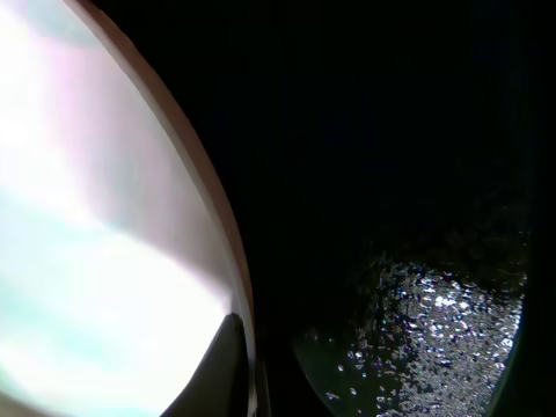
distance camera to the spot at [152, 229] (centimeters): 9.6
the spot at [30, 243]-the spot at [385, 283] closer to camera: spot at [385, 283]
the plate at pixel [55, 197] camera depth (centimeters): 10.2
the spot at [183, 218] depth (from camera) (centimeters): 9.3
